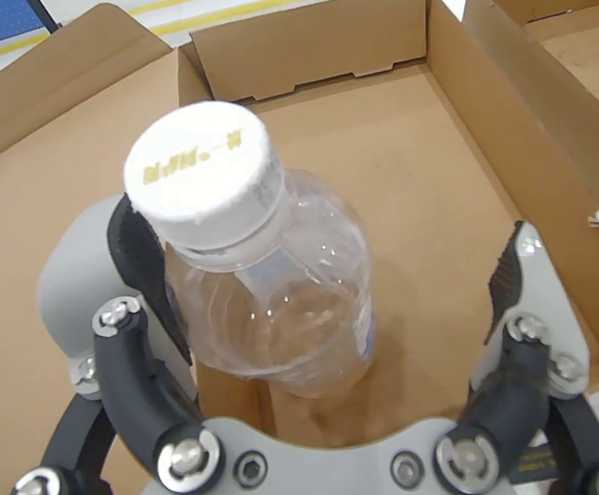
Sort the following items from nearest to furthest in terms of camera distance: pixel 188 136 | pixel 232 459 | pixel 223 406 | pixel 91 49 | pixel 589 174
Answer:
pixel 232 459, pixel 188 136, pixel 223 406, pixel 589 174, pixel 91 49

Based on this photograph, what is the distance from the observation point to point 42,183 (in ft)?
0.973

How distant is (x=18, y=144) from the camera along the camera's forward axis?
34.1 cm

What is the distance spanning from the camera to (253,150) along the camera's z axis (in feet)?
0.272

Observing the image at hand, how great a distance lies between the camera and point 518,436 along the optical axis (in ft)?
0.221

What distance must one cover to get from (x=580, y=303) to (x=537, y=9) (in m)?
0.303

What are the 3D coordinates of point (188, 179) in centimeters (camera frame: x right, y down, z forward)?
(-2.4, -1.5, 8.2)

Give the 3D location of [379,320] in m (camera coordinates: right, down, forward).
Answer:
(0.051, 0.046, 0.235)

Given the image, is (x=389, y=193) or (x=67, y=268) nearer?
(x=67, y=268)

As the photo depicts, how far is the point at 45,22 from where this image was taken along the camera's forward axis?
6.156 feet

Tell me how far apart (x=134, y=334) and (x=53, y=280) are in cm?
2.7

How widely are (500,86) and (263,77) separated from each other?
7.87 inches

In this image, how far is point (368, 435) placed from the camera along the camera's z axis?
0.209 metres

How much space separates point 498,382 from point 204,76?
33.9 cm

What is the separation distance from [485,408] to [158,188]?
3.19 inches

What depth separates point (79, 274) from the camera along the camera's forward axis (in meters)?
0.096

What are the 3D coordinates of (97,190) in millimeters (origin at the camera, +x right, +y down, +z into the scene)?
(-137, -39, 260)

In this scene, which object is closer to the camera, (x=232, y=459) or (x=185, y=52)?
(x=232, y=459)

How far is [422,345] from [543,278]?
0.456 feet

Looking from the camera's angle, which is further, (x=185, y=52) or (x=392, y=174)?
(x=185, y=52)

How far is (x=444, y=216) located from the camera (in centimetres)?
25.7

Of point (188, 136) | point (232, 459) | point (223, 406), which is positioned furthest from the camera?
point (223, 406)

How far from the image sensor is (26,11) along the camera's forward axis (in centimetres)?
183.7
